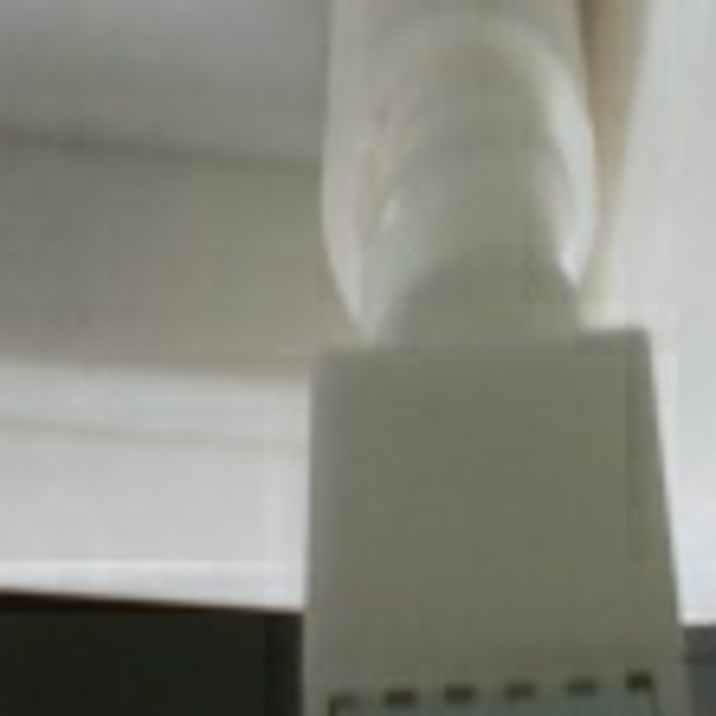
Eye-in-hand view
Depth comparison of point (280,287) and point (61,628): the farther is point (61,628).
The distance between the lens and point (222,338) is 13.7 centimeters.
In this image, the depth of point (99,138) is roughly 15.0 centimeters.
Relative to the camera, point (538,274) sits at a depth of 8.6 centimeters.
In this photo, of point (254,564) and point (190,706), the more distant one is point (190,706).
